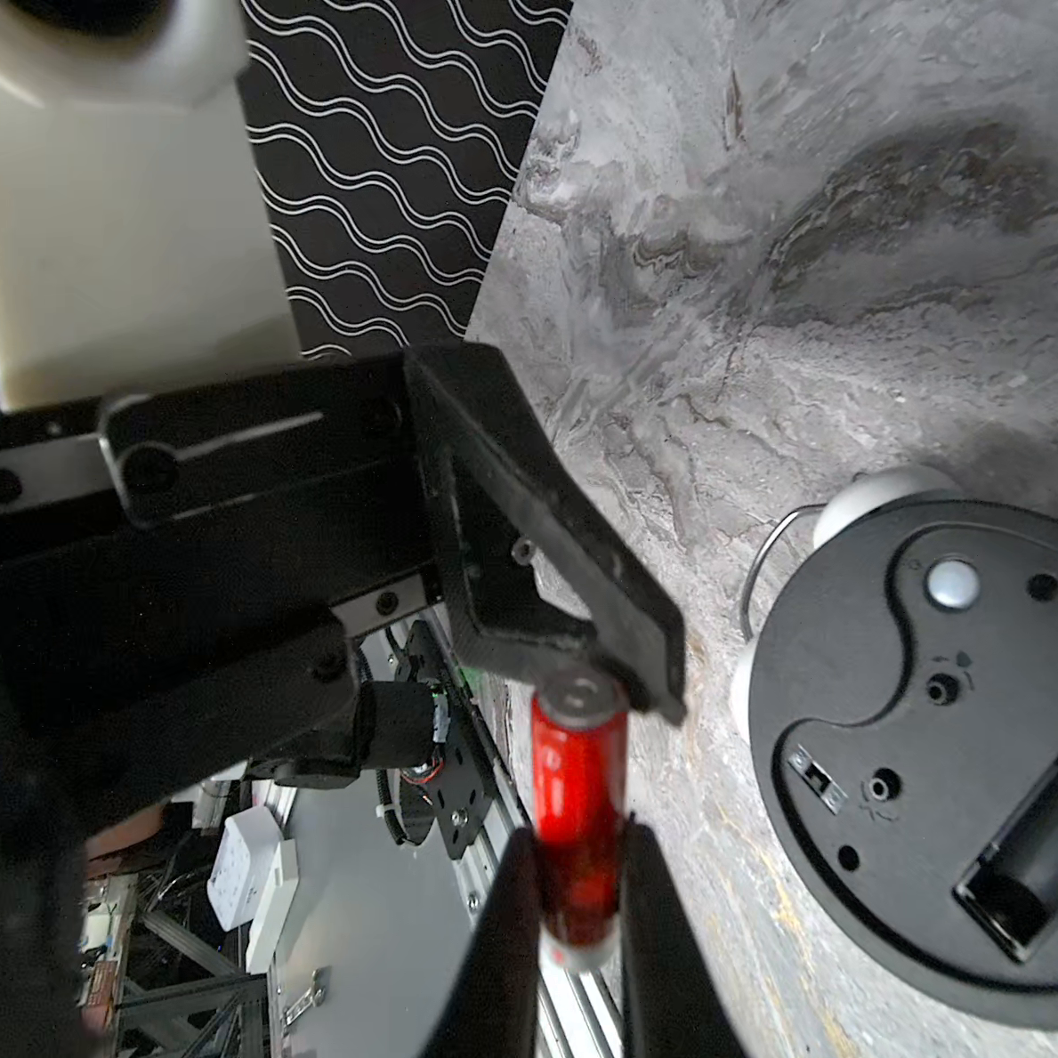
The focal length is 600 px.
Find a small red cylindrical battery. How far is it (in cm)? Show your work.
Location: (576, 702)
Endpoints: (534, 820), (624, 820)
Apparent size = 624 - 534 = 90 px
Actual size ≈ 1.3 cm
Distance = focal length × actual size / apparent size = 600 × 1.3 / 90 = 8.7 cm
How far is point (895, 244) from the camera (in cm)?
24.6
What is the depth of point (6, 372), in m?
0.107
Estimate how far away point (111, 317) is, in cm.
11.2
